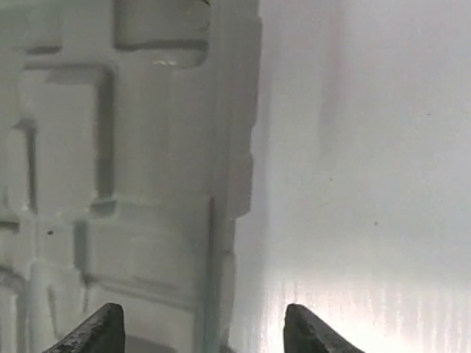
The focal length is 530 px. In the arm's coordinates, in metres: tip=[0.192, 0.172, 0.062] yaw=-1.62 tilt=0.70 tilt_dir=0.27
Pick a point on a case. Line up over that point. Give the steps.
Case: pixel (19, 159)
Where the gripper would land: (212, 302)
Offset right in the image ≈ -0.074 m
Offset up in the image ≈ 0.039 m
Image right, in the arm's axes = (cos(yaw), sin(yaw)) = (cos(-1.62), sin(-1.62)) = (-0.049, -0.999)
Image up, in the arm's axes = (-sin(yaw), cos(yaw)) = (0.999, -0.049)
Move = offset right × image right + offset up × image up = -0.074 × (-0.049, -0.999) + 0.039 × (0.999, -0.049) = (0.043, 0.072) m
Target = tip + move = (0.192, 0.172) + (0.043, 0.072) = (0.235, 0.244) m
Length of the move = √(0.043² + 0.072²) = 0.084 m
Lined up before the move (within 0.02 m)? 0.084 ≥ 0.02, so no
